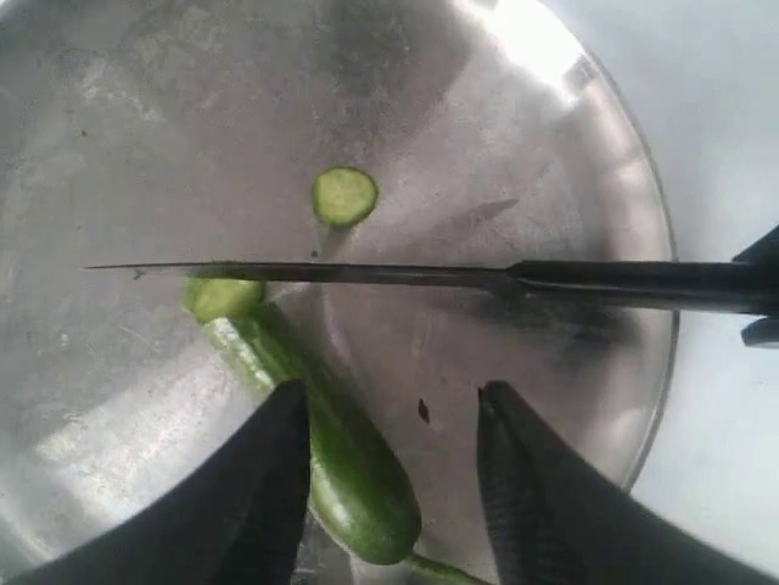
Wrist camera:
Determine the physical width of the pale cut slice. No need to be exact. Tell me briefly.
Somewhere near 2 centimetres.
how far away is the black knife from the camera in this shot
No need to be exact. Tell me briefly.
Close to 21 centimetres.
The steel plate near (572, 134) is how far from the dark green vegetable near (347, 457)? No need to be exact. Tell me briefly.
approx 14 centimetres
